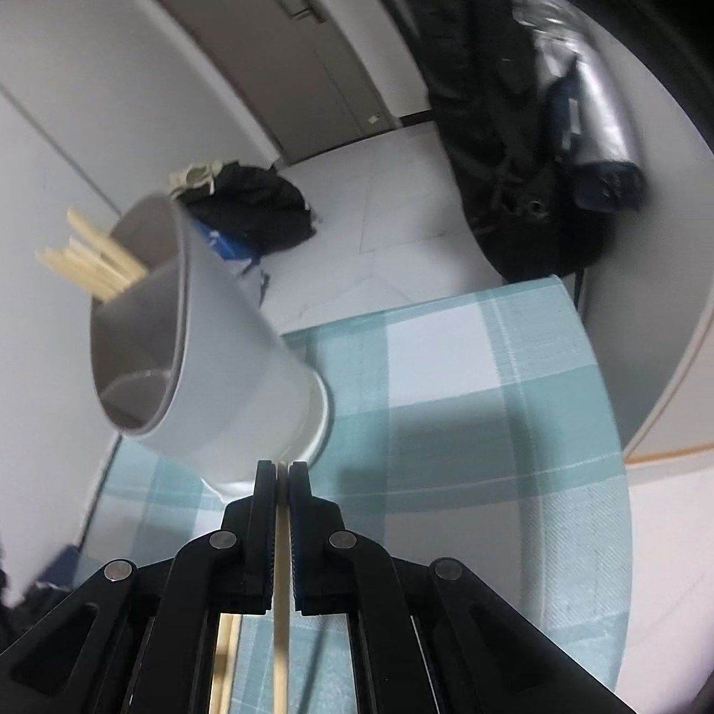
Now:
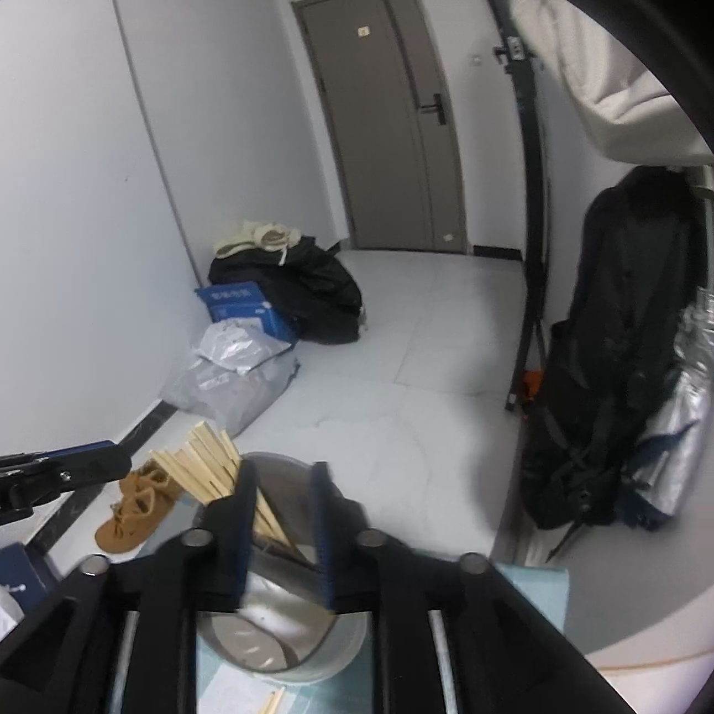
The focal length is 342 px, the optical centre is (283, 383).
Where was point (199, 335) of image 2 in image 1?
hidden
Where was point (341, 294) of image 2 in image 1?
[280, 197]
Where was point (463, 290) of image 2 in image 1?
[402, 157]
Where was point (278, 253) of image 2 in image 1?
[207, 185]
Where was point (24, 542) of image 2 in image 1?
[75, 543]
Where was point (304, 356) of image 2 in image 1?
[270, 267]
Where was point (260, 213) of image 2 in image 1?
[182, 164]
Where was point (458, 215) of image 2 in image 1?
[373, 95]
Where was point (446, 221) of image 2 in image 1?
[364, 105]
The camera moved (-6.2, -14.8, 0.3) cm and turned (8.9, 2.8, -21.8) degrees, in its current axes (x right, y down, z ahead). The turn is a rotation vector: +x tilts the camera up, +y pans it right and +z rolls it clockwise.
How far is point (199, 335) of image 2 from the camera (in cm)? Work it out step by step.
Match in image 1: hidden, so can't triangulate
Depth by eye: about 133.1 cm
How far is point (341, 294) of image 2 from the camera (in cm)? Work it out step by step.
Match in image 1: (280, 197)
Lens distortion: too large to triangulate
Depth by eye: about 122.2 cm
